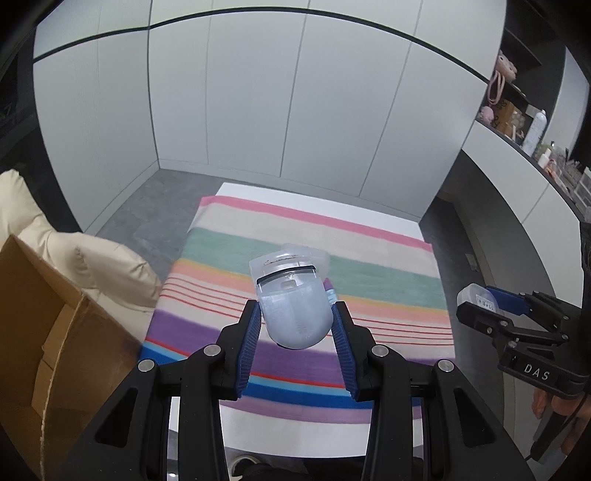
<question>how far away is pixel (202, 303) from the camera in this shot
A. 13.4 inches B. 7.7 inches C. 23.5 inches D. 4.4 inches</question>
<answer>A</answer>
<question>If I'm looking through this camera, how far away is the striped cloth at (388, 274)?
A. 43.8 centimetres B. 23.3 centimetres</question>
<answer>A</answer>
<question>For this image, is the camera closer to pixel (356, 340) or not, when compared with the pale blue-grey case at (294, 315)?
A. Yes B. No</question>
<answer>A</answer>
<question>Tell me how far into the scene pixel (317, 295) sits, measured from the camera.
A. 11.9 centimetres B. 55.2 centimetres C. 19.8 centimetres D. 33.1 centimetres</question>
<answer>A</answer>
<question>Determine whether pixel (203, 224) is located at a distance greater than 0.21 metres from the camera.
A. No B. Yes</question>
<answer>B</answer>
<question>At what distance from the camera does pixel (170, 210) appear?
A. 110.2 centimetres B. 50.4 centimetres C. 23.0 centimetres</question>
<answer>A</answer>
